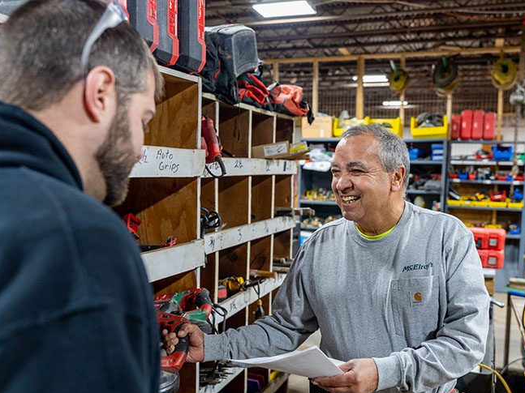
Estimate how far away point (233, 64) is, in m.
2.301
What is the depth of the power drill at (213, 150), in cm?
216.4
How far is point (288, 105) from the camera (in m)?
3.244
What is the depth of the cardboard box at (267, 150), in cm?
287.5
